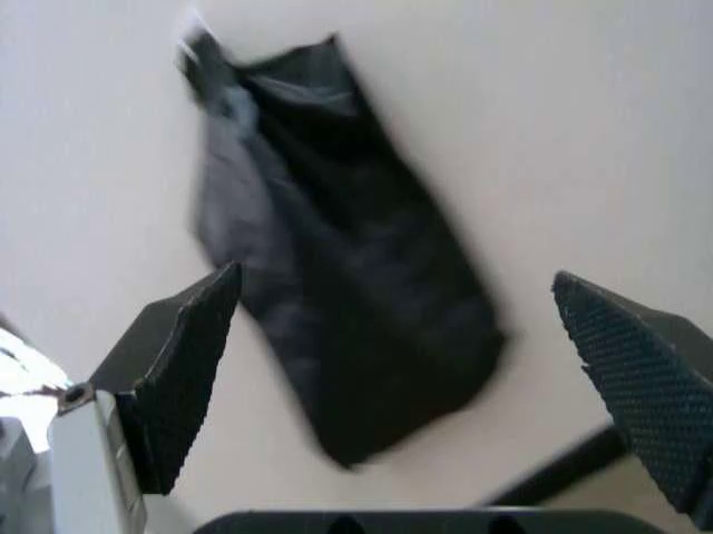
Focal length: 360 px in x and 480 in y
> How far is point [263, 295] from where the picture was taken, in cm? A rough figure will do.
52 cm
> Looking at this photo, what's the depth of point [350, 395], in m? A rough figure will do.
0.54 m
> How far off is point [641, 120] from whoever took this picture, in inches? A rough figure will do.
17 in
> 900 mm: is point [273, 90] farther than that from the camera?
No
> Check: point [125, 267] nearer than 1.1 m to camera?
Yes
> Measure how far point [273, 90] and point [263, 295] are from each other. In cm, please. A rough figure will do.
21 cm
